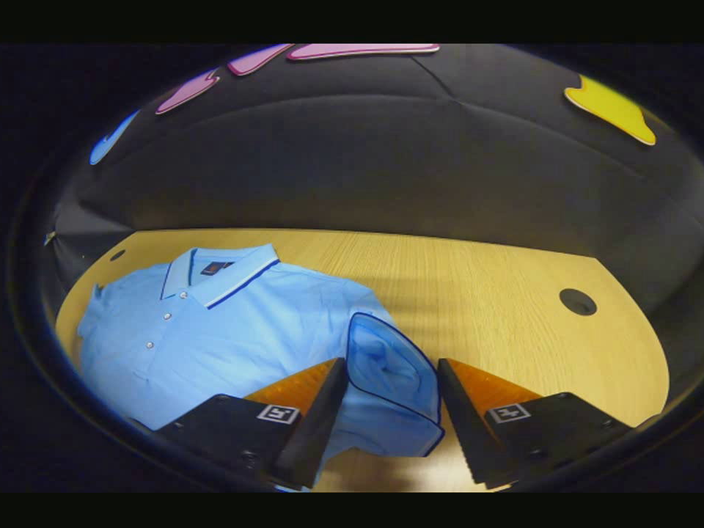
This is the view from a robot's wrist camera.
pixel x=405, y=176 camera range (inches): 10
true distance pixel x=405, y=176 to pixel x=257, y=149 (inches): 9
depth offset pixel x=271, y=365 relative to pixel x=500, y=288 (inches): -2
